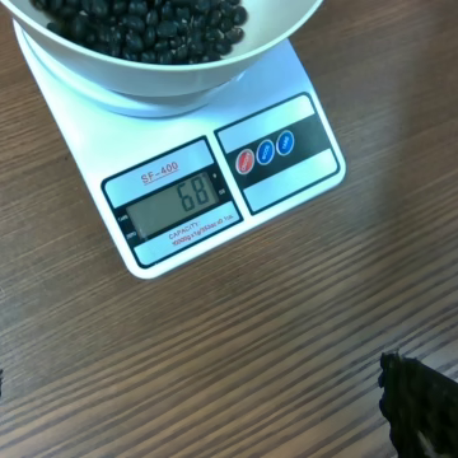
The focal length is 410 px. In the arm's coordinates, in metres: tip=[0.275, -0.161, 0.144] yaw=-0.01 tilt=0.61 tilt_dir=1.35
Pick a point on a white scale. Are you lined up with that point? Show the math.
White scale: at (194, 173)
Going straight down, the gripper lands at: (160, 320)
Offset right in the image ≈ 0.016 m
Offset up in the image ≈ 0.086 m
Image right, in the arm's axes = (cos(yaw), sin(yaw)) = (cos(-0.01), sin(-0.01)) = (1.000, -0.010)
Image up, in the arm's axes = (-sin(yaw), cos(yaw)) = (0.010, 1.000)
Move = offset right × image right + offset up × image up = 0.016 × (1.000, -0.010) + 0.086 × (0.010, 1.000) = (0.017, 0.086) m
Target = tip + move = (0.275, -0.161) + (0.017, 0.086) = (0.292, -0.075) m
Length of the move = √(0.017² + 0.086²) = 0.088 m
Lined up (within 0.02 m)? 0.088 ≥ 0.02, so no
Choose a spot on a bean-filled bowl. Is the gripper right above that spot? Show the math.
Bean-filled bowl: at (216, 33)
Going straight down, the gripper lands at: (160, 320)
Offset right in the image ≈ 0.025 m
Offset up in the image ≈ 0.159 m
Image right, in the arm's axes = (cos(yaw), sin(yaw)) = (cos(-0.01), sin(-0.01)) = (1.000, -0.010)
Image up, in the arm's axes = (-sin(yaw), cos(yaw)) = (0.010, 1.000)
Move = offset right × image right + offset up × image up = 0.025 × (1.000, -0.010) + 0.159 × (0.010, 1.000) = (0.027, 0.159) m
Target = tip + move = (0.275, -0.161) + (0.027, 0.159) = (0.302, -0.002) m
Length of the move = √(0.027² + 0.159²) = 0.161 m
Lined up (within 0.02 m)? 0.161 ≥ 0.02, so no
